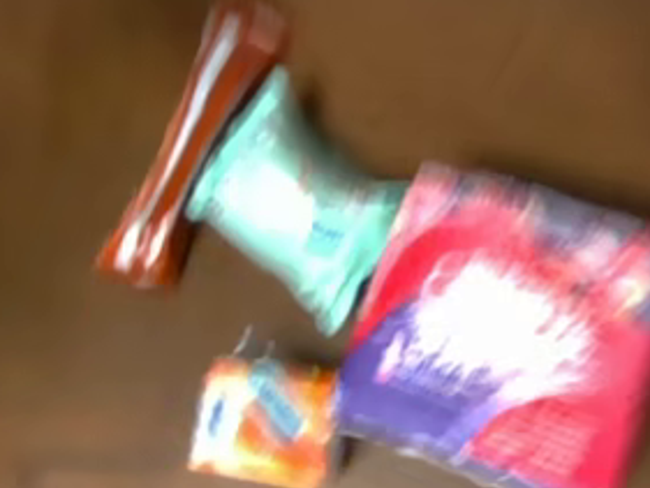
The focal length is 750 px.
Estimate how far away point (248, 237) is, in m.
0.398
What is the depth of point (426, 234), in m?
0.341
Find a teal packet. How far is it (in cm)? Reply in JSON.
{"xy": [285, 200], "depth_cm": 38.0}
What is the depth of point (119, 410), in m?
0.433
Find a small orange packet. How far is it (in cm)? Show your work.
Position in the image: (264, 440)
Edges: (258, 483), (280, 364)
Span in the image = sqrt((280 - 258)^2 + (483 - 364)^2) = 121 px
Physical span: about 5.9 cm
Distance = focal length * physical span / span in the image = 750 * 5.9 / 121 = 36.6 cm
